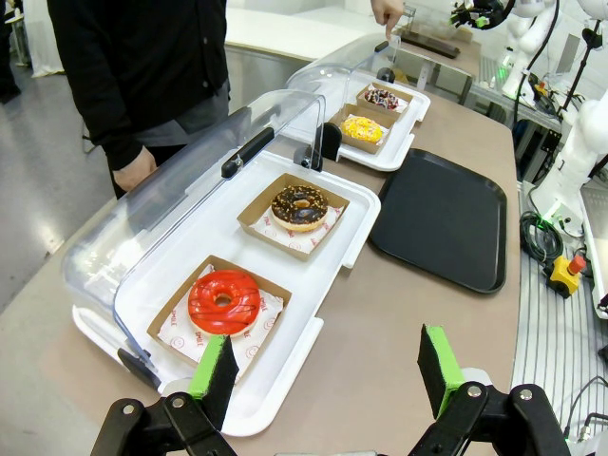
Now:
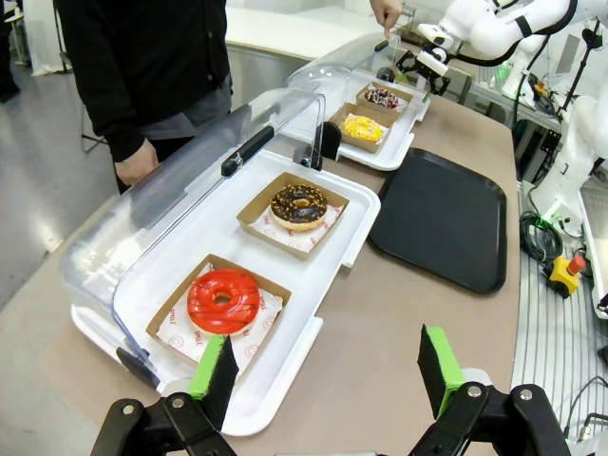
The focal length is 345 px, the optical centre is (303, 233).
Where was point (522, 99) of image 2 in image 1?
[522, 99]
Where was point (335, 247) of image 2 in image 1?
[336, 248]
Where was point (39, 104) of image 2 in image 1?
[39, 104]
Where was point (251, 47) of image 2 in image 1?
[251, 47]
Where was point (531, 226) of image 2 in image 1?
[531, 226]
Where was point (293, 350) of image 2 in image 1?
[293, 350]
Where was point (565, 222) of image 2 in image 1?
[566, 222]
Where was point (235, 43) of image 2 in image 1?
[235, 44]
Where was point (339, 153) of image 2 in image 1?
[340, 154]
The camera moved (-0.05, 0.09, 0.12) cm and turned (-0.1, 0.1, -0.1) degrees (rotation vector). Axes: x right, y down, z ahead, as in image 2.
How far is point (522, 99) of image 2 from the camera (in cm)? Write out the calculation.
Same point in image 1: (522, 99)
Lens distortion: too large to triangulate
Estimated depth ≈ 146.2 cm
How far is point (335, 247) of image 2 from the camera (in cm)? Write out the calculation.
Same point in image 1: (336, 248)
Lens distortion: small
Without the rotation = (336, 248) rotated by (0.1, -0.1, 0.1) degrees = (335, 247)
Shift in x = 335 - 335 = 0 px, too small to triangulate
Estimated depth ≈ 53.5 cm
